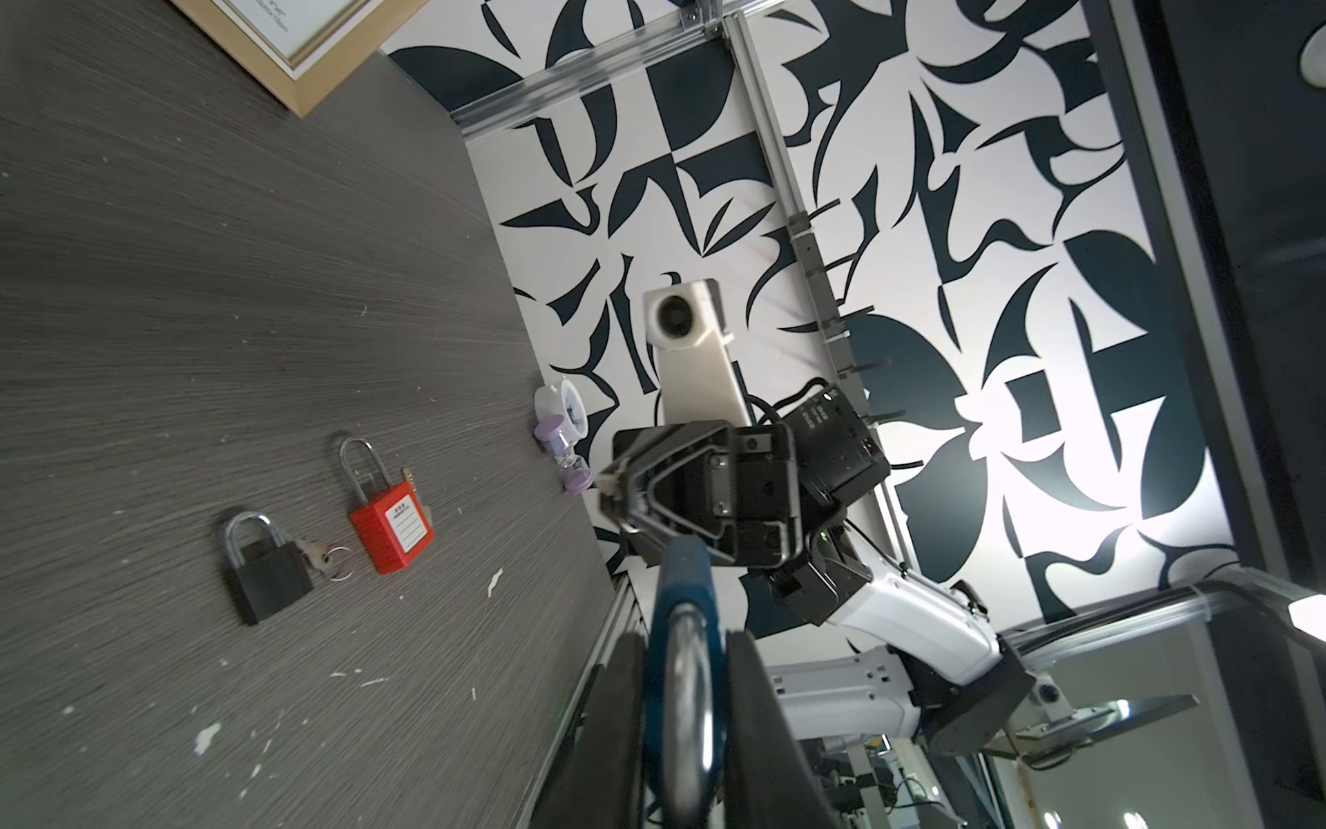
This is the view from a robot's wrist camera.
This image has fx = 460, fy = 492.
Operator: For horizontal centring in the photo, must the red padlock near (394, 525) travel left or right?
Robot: Right
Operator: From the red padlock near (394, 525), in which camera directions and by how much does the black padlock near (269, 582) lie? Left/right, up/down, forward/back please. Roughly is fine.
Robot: Left: 16 mm, down: 7 mm, back: 76 mm
